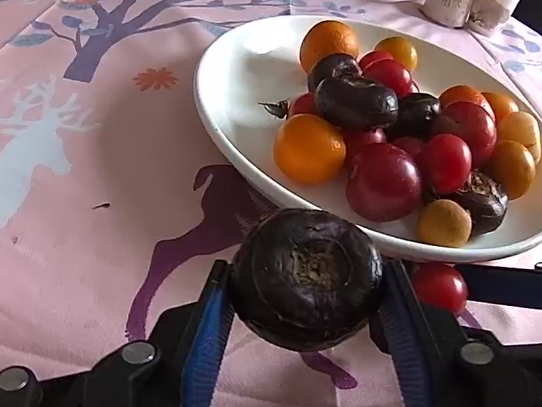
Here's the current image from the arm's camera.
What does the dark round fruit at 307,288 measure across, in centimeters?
around 3.9 centimeters

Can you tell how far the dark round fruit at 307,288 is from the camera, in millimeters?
around 107 millimeters

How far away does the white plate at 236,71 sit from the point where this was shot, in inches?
around 11.1 inches

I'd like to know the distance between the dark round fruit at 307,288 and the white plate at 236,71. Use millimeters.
around 205 millimeters

